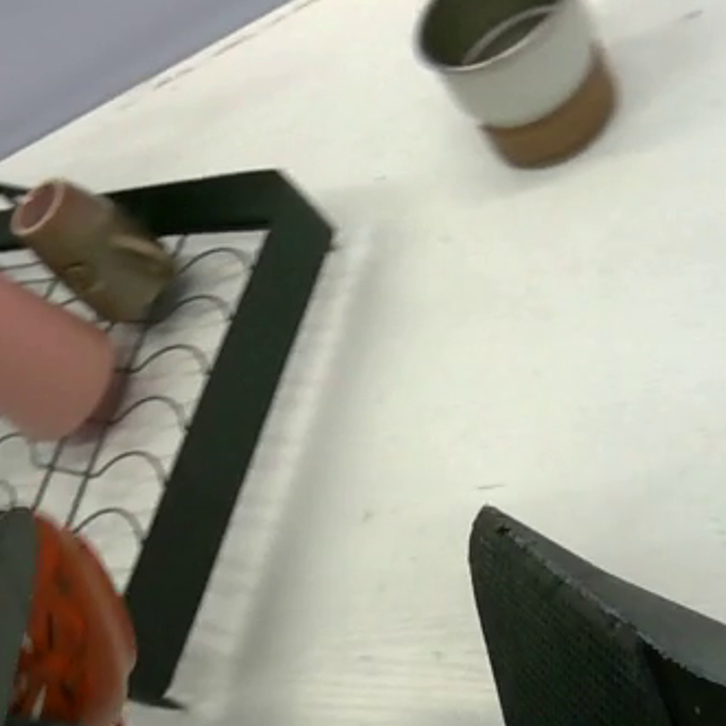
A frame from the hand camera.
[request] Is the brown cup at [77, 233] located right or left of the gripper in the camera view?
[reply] left
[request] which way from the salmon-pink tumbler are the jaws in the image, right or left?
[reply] right
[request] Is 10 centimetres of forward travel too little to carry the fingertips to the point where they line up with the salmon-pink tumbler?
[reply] yes
